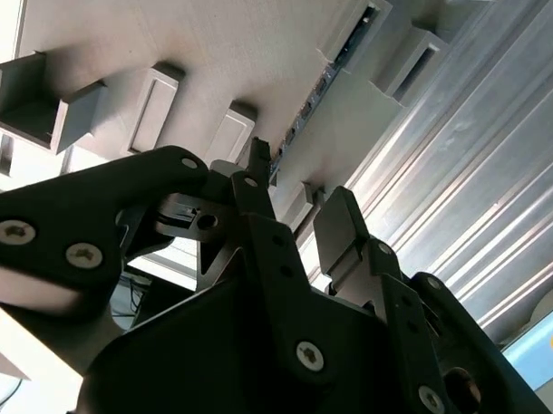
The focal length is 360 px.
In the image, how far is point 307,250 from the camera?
28.1 cm

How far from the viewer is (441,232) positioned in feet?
0.881

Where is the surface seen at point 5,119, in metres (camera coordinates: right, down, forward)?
(-0.144, -0.047, 0.186)

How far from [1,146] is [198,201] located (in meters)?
0.215

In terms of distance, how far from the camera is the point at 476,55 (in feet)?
0.664

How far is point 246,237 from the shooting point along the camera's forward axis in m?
0.091

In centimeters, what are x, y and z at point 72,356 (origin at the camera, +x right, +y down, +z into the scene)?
(-3.6, 2.6, 6.2)

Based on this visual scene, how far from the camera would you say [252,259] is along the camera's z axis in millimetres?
84

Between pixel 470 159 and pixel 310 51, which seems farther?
pixel 470 159

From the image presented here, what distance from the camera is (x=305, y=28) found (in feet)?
0.626

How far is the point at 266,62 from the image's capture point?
200 mm

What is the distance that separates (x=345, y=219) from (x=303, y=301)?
2.69 inches

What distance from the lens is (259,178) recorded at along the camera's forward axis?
124 mm

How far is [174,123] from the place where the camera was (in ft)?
0.720

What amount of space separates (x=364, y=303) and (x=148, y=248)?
0.213 feet

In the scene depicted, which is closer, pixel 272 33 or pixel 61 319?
pixel 61 319

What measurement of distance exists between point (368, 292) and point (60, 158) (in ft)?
0.754

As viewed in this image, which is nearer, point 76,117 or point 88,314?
point 88,314

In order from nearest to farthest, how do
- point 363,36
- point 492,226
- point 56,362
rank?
1. point 56,362
2. point 363,36
3. point 492,226

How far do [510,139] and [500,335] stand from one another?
0.196 metres

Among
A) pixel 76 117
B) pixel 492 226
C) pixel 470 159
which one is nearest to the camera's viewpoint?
pixel 76 117

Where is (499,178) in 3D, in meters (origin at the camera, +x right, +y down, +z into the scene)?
(0.151, -0.019, 0.244)

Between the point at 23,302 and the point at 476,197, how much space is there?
266mm
